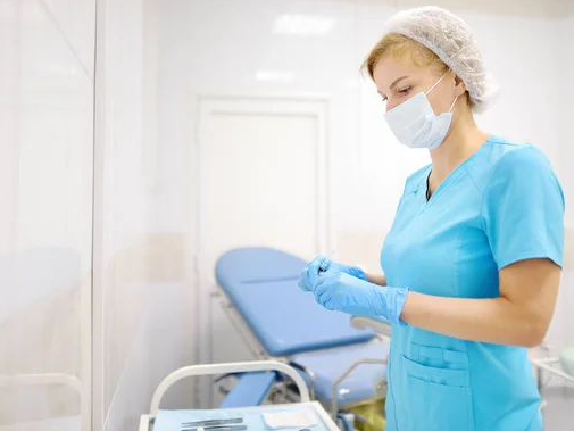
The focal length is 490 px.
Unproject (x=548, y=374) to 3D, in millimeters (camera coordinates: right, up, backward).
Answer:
(1460, -889, -2732)

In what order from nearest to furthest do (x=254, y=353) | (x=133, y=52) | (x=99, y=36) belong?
(x=99, y=36), (x=133, y=52), (x=254, y=353)

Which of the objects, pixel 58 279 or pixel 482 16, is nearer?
pixel 58 279

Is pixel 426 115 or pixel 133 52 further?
pixel 133 52

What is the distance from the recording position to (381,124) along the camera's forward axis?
133 inches

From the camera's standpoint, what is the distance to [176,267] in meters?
3.11

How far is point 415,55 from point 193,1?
2.42m

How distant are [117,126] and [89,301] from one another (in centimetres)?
62

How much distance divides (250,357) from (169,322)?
0.54 meters

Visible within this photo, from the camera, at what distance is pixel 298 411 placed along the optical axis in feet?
4.57

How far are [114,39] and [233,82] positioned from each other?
5.76ft

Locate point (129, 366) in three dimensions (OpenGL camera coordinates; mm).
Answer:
(-559, -536, -1773)

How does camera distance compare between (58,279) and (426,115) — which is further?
(426,115)

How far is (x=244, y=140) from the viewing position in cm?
321

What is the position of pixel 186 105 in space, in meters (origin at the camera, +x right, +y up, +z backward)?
(-0.63, 0.69, -3.11)

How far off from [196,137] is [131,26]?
3.76 ft

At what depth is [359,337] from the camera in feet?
7.92

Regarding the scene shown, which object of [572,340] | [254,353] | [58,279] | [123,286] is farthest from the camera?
[572,340]

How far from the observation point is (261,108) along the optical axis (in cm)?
321

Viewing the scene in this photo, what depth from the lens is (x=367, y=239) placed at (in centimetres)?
336

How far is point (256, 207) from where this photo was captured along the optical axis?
10.6ft

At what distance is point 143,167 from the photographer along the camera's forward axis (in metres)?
2.54

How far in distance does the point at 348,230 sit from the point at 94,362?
2.34m
